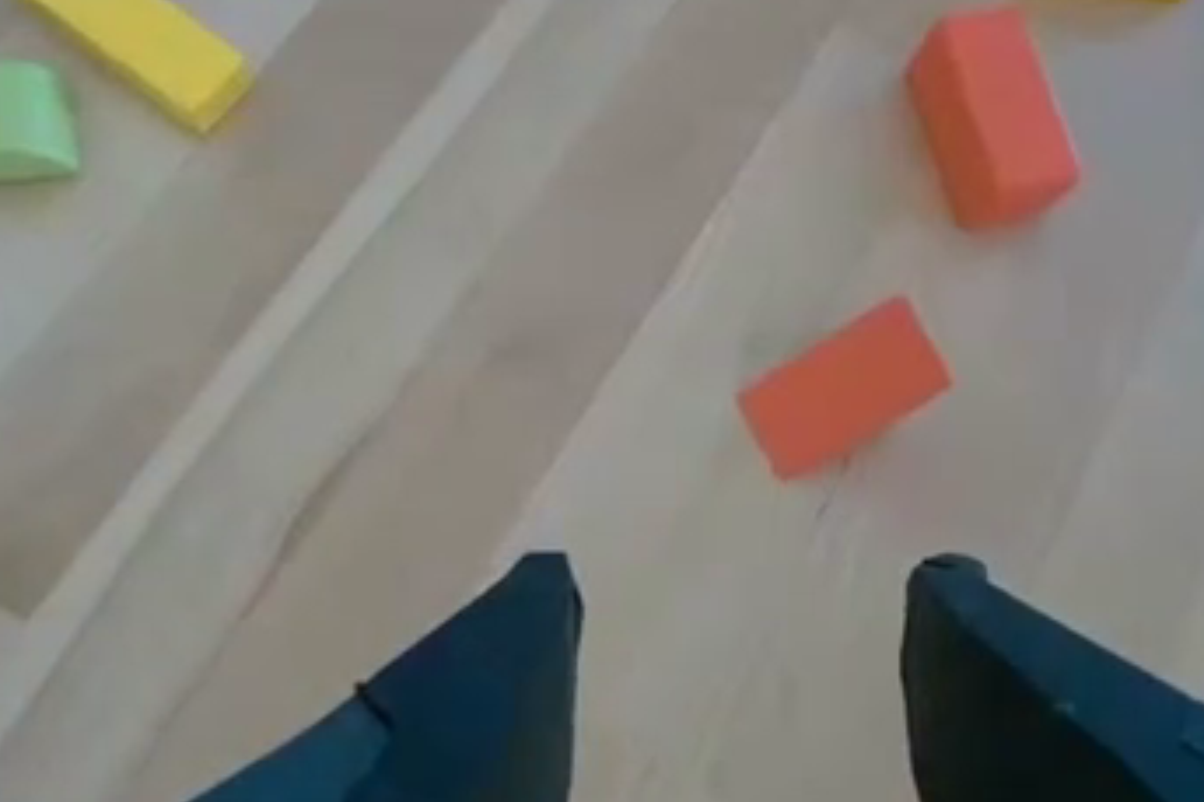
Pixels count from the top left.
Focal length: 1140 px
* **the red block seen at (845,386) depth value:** 0.32 meters
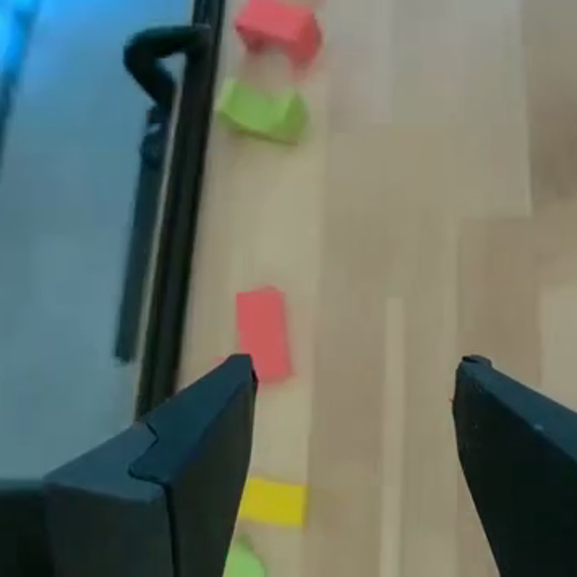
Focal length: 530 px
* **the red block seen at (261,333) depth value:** 0.36 meters
